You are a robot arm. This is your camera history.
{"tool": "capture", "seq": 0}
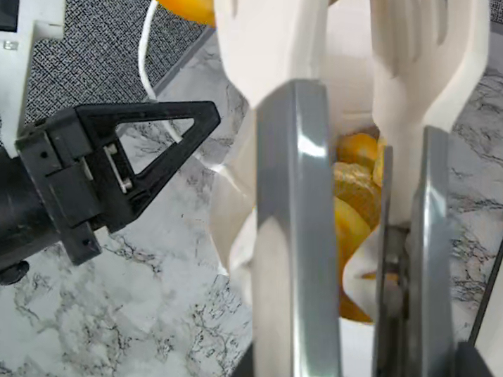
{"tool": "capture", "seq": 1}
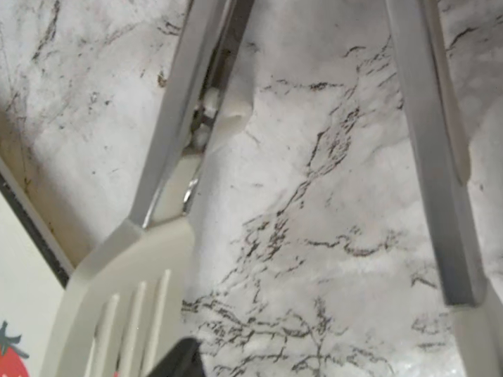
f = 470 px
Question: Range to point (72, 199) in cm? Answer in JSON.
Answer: {"value_cm": 23.3}

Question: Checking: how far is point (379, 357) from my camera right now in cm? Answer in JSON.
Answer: {"value_cm": 16.1}

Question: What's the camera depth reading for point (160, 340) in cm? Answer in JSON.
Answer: {"value_cm": 16.4}

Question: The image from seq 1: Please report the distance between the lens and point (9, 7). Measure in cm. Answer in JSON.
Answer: {"value_cm": 22.2}

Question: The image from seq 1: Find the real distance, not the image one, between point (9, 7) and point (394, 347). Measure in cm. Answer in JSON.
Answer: {"value_cm": 20.1}

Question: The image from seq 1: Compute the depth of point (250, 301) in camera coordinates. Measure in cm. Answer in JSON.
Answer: {"value_cm": 18.8}

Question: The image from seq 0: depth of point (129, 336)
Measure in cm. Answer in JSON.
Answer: {"value_cm": 59.2}

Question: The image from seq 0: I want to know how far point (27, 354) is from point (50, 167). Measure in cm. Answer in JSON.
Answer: {"value_cm": 43.2}

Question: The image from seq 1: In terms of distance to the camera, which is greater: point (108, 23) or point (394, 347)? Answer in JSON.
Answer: {"value": "point (108, 23)"}

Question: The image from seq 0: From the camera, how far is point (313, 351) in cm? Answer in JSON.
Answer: {"value_cm": 7.1}

